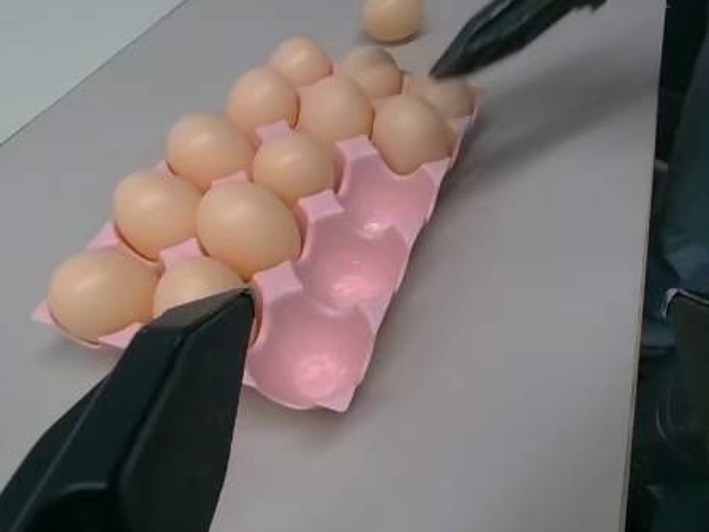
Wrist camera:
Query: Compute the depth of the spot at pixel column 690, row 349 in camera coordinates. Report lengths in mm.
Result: Approximately 93 mm.
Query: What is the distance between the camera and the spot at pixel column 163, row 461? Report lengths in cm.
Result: Close to 6.9 cm.
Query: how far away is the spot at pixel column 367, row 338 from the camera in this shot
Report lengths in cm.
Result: Close to 24.1 cm.
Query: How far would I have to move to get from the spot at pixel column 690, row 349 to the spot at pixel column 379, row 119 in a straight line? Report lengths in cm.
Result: About 24.0 cm apart.
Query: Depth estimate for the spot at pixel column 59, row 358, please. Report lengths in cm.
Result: It's about 27.8 cm away.
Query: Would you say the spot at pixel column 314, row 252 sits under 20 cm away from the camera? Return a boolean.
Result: false
